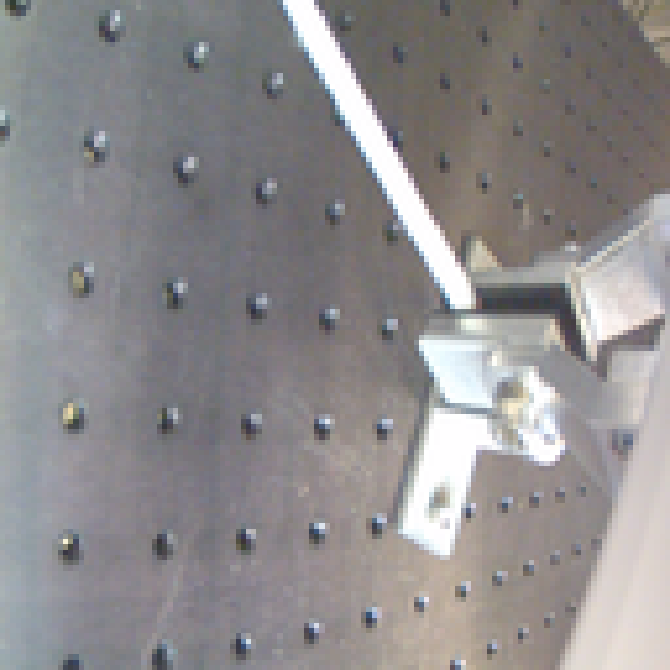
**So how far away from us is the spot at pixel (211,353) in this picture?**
Roughly 13.6 centimeters

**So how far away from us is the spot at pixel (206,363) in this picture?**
Roughly 13.6 centimeters

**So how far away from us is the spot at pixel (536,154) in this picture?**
Roughly 22.5 centimeters

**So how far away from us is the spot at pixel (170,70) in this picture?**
Roughly 12.9 centimeters

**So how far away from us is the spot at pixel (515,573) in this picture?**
Roughly 21.6 centimeters

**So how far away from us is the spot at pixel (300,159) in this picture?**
Roughly 15.2 centimeters

